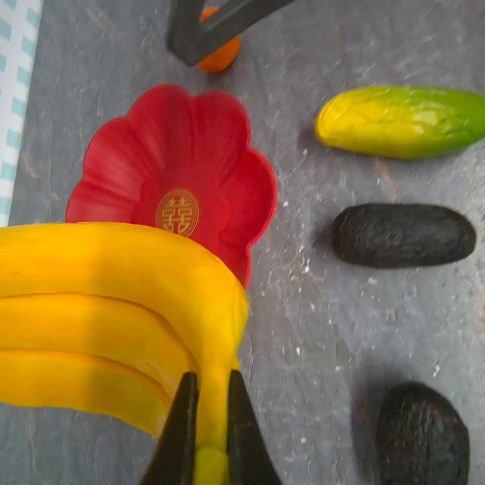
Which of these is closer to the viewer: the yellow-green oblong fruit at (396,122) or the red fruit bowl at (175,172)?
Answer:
The yellow-green oblong fruit.
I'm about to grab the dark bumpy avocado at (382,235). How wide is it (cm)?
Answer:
Around 4.3 cm, I'd say.
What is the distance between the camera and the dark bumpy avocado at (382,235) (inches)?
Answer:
It's about 7.9 in away.
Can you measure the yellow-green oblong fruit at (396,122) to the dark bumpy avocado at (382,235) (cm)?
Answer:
My estimate is 8.3 cm.
